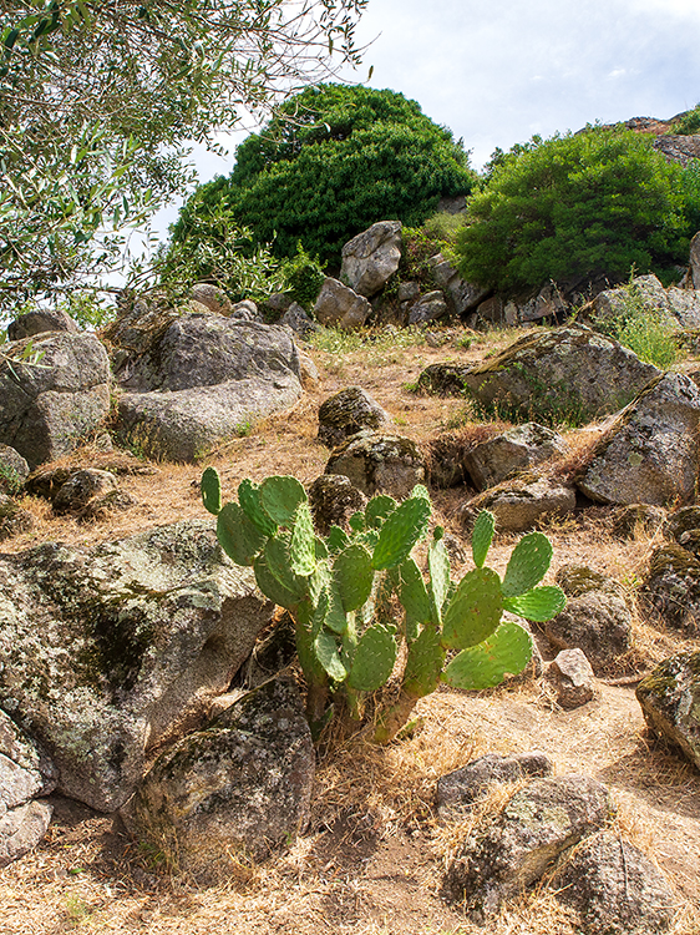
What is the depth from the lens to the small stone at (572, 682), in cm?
477.0
